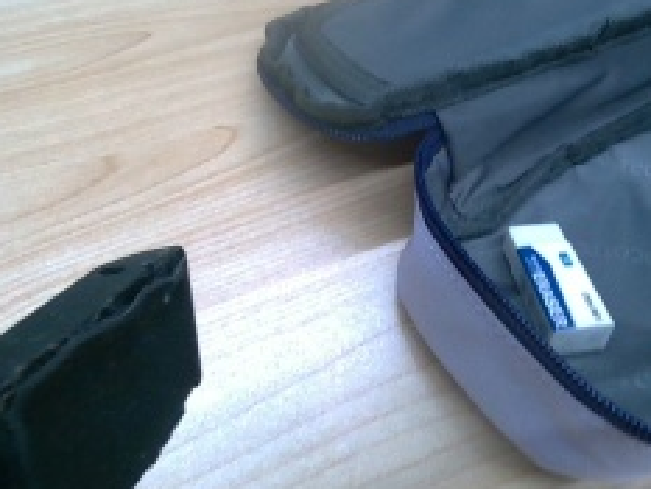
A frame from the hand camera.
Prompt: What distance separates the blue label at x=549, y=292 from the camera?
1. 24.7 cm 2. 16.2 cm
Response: 2

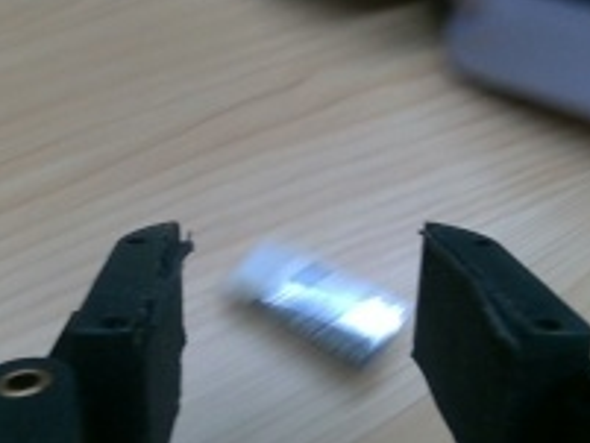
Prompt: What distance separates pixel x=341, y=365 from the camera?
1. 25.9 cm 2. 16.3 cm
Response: 2

